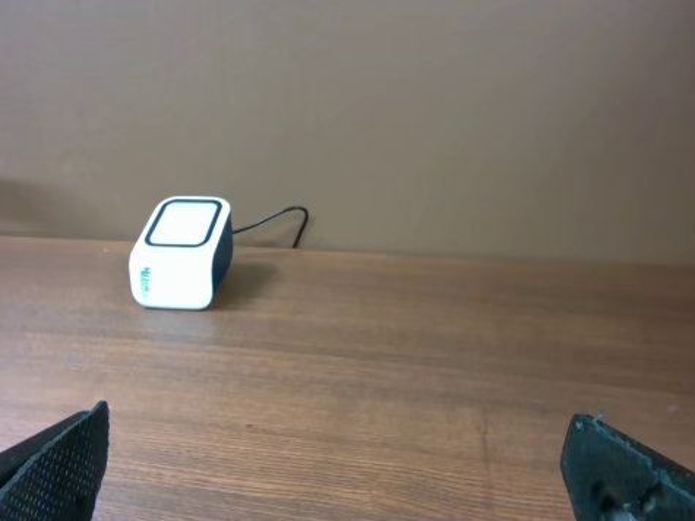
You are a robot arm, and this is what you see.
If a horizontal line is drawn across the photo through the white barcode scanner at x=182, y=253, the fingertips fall below it.
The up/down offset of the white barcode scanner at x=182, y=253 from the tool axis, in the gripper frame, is 123 mm down.
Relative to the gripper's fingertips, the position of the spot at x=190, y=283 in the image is higher.
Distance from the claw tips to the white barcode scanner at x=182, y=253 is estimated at 423 mm.
